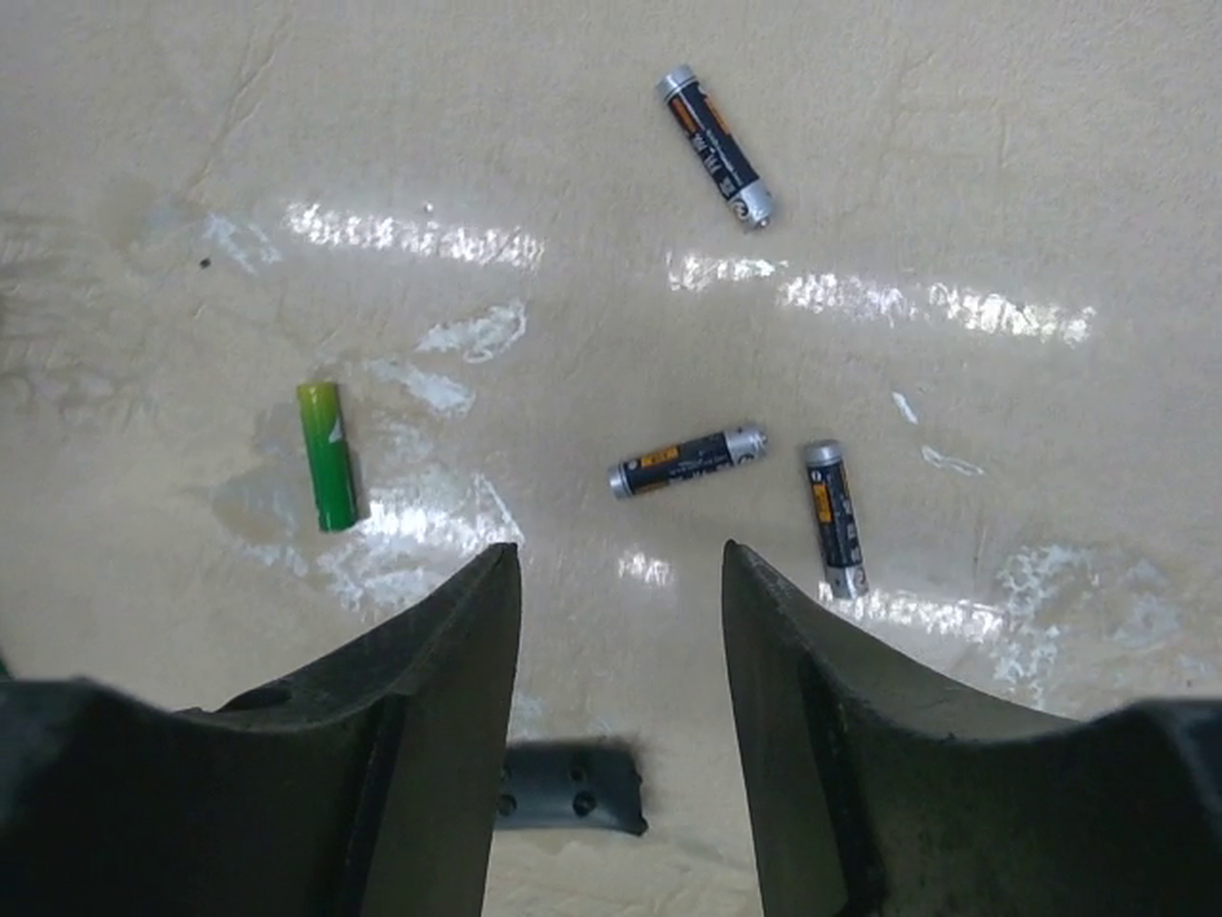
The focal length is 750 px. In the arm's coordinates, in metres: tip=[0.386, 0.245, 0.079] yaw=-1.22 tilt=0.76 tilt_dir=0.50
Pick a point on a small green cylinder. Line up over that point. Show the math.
Small green cylinder: pixel (316, 396)
Going straight down, the gripper lands at: (653, 506)
Offset right in the picture: about -0.094 m
Offset up in the picture: about 0.030 m
Picture right, in the arm's axes = (cos(yaw), sin(yaw)) = (cos(-1.22), sin(-1.22)) = (0.344, -0.939)
Picture up, in the arm's axes = (-sin(yaw), cos(yaw)) = (0.939, 0.344)
Move = offset right * picture right + offset up * picture up = -0.094 * (0.344, -0.939) + 0.030 * (0.939, 0.344) = (-0.004, 0.099) m
Target = tip + move = (0.386, 0.245) + (-0.004, 0.099) = (0.382, 0.344) m
Distance to move = sqrt((-0.004)^2 + 0.099^2) = 0.099 m
Lined up to begin with (within 0.02 m)? 0.099 >= 0.02, so no
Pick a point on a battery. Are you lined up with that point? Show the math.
Battery: pixel (711, 138)
Going straight down, the gripper lands at: (653, 506)
Offset right in the picture: about 0.015 m
Offset up in the picture: about 0.094 m
Picture right, in the arm's axes = (cos(yaw), sin(yaw)) = (cos(-1.22), sin(-1.22)) = (0.344, -0.939)
Picture up, in the arm's axes = (-sin(yaw), cos(yaw)) = (0.939, 0.344)
Move = offset right * picture right + offset up * picture up = 0.015 * (0.344, -0.939) + 0.094 * (0.939, 0.344) = (0.093, 0.018) m
Target = tip + move = (0.386, 0.245) + (0.093, 0.018) = (0.479, 0.263) m
Distance to move = sqrt(0.093^2 + 0.018^2) = 0.095 m
Lined up (within 0.02 m)? 0.095 >= 0.02, so no
